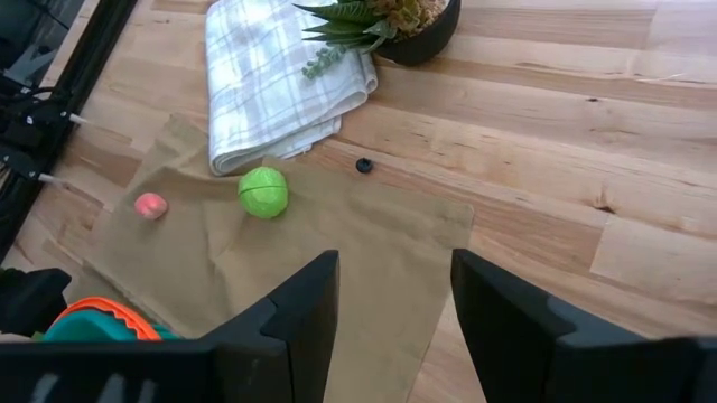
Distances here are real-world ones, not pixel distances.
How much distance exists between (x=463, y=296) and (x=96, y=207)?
0.59 m

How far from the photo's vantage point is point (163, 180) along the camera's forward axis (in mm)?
459

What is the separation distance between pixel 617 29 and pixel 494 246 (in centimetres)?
20.6

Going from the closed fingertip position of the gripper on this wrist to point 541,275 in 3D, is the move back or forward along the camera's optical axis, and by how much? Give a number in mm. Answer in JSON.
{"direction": "forward", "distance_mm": 163}

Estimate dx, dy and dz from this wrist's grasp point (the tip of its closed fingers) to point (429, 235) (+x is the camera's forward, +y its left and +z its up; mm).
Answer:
(204, -46, -11)

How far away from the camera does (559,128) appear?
0.966 ft

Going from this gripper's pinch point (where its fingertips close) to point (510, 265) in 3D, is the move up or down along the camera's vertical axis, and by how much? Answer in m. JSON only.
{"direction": "down", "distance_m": 0.032}

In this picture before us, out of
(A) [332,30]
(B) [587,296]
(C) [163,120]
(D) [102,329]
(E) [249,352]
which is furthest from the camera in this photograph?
(C) [163,120]

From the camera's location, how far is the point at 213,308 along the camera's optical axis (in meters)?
0.38

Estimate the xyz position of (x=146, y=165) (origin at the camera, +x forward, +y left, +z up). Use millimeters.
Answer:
(497, 300, 50)

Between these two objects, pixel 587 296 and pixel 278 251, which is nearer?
pixel 587 296

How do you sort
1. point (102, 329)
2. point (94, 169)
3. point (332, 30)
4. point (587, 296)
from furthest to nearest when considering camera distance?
point (94, 169), point (102, 329), point (332, 30), point (587, 296)

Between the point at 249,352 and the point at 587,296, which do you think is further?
the point at 587,296

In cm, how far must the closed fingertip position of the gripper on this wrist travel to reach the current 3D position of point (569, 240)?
21.6

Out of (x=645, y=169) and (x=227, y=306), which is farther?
(x=227, y=306)

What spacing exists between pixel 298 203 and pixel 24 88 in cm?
63.4

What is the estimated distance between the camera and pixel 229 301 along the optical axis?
0.37 m

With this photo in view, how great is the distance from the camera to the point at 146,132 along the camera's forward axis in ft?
1.70

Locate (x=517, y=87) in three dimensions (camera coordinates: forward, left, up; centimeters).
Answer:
(31.8, -13.4, 10.0)

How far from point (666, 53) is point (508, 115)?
0.12 meters

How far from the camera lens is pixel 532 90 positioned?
0.31 m

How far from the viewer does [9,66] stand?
8.028 feet

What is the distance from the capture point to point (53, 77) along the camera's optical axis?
0.67m

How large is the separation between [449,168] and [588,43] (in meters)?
0.15

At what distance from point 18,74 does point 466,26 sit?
10.530 feet

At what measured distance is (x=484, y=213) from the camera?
0.30m

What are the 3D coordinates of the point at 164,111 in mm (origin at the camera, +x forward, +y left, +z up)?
(514, 285, 128)
